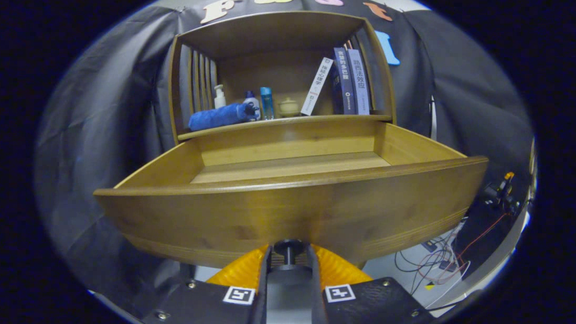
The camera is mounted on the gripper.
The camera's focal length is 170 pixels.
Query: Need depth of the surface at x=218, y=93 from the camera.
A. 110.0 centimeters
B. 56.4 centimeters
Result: B. 56.4 centimeters
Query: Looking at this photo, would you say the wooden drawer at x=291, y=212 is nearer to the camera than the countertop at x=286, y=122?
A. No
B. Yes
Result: B. Yes
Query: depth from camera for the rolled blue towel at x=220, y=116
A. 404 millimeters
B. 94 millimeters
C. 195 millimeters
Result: A. 404 millimeters
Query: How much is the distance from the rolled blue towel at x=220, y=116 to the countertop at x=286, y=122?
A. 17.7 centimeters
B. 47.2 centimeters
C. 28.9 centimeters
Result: A. 17.7 centimeters
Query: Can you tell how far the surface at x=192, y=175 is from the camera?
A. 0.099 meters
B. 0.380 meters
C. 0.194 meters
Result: B. 0.380 meters
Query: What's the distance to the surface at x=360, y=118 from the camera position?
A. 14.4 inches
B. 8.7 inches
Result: A. 14.4 inches
